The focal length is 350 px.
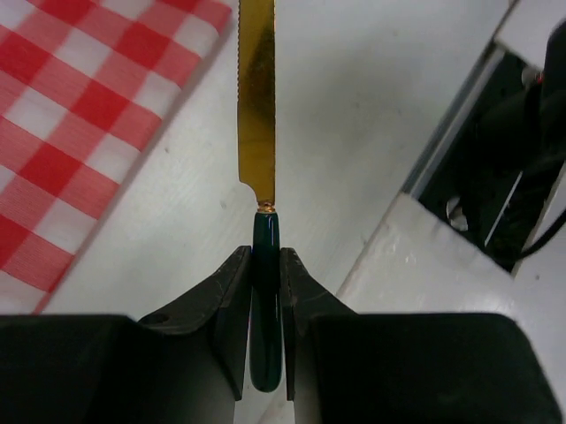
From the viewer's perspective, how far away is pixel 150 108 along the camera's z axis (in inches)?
9.86

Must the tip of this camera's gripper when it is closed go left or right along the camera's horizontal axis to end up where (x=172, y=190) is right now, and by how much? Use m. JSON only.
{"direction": "left", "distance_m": 0.079}

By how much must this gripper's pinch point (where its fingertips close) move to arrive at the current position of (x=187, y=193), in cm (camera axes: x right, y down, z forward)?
(-6.9, -3.5, 11.4)

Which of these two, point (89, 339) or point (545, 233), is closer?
point (89, 339)

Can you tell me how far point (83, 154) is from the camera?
240 millimetres

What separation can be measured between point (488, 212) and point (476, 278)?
0.209ft

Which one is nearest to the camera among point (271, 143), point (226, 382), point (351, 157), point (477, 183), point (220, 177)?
point (226, 382)

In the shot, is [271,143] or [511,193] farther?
[511,193]

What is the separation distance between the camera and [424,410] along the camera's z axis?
2.9cm

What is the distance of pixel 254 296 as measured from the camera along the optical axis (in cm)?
14.2

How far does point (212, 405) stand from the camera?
70 millimetres

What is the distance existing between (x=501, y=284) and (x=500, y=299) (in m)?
0.01

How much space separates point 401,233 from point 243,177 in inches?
7.71

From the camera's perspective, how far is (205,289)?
0.10 metres

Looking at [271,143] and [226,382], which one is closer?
[226,382]

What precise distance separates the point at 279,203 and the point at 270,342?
14.8cm

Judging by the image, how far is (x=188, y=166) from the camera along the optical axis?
267mm

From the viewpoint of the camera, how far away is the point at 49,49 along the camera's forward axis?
0.815 ft

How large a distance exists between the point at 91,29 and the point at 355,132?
22.1 cm

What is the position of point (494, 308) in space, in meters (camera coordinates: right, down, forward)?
(0.187, 0.082, 0.305)

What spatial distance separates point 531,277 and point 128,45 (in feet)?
1.30

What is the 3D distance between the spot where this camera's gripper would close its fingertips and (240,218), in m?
0.12

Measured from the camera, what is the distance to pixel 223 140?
0.28 m

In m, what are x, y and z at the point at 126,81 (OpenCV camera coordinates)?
(-0.116, -0.100, 0.252)

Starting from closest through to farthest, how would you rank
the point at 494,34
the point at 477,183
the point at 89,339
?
the point at 89,339 < the point at 477,183 < the point at 494,34

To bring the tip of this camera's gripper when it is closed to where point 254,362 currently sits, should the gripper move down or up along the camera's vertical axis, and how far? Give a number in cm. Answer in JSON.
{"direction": "down", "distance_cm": 4.6}

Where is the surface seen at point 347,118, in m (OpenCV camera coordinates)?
(0.054, -0.086, 0.303)
